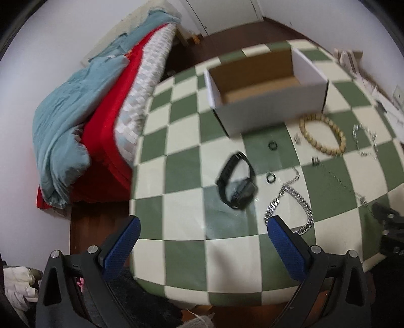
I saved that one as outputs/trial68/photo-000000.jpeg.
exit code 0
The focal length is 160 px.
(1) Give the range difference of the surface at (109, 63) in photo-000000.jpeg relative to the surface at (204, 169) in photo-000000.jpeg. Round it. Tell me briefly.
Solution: By about 13 inches.
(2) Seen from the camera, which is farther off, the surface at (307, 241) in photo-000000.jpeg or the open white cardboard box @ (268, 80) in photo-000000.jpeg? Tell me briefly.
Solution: I think the open white cardboard box @ (268, 80) in photo-000000.jpeg.
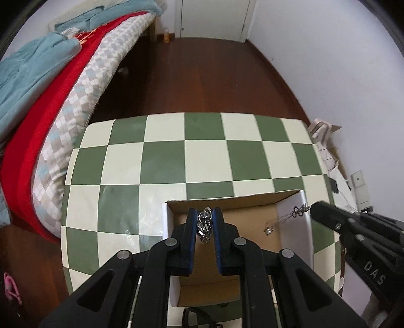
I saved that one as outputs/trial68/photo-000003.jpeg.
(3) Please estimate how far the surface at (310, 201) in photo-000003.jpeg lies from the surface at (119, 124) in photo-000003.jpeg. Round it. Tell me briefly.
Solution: That's roughly 16 inches.
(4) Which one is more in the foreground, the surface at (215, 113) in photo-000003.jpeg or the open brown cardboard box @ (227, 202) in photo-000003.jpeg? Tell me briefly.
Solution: The open brown cardboard box @ (227, 202) in photo-000003.jpeg sits closer.
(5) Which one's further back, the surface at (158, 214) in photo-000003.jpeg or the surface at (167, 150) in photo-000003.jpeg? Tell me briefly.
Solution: The surface at (167, 150) in photo-000003.jpeg, by depth.
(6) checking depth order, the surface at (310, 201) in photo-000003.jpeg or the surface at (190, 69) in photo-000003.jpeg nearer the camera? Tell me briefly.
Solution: Going with the surface at (310, 201) in photo-000003.jpeg.
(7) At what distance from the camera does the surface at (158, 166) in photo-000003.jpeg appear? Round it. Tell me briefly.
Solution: 10 inches from the camera.
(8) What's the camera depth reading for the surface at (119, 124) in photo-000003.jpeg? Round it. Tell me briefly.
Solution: Looks like 11 inches.
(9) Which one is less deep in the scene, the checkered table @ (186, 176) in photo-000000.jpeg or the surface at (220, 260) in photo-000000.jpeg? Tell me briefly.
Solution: The surface at (220, 260) in photo-000000.jpeg is the nearer one.
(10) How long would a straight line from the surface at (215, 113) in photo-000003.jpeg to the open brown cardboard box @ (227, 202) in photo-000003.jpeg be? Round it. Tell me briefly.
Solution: 8 inches or so.
